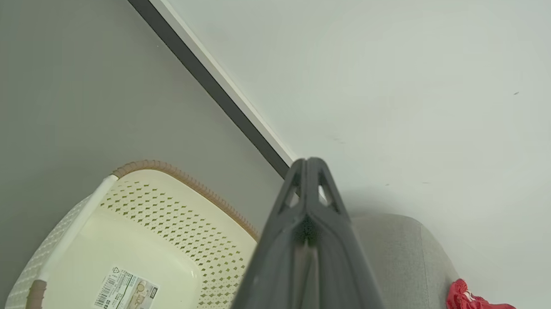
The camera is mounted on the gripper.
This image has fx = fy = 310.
The spot at pixel 5,133 and the basket located at 90,271: distance? Report lengths in inches.
Answer:
roughly 8.1 inches
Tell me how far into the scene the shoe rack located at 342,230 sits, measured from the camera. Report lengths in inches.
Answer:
I don't see the shoe rack anywhere in the frame.
i need the depth for the spot at pixel 451,16
Report lengths in inches.
Answer:
roughly 19.3 inches
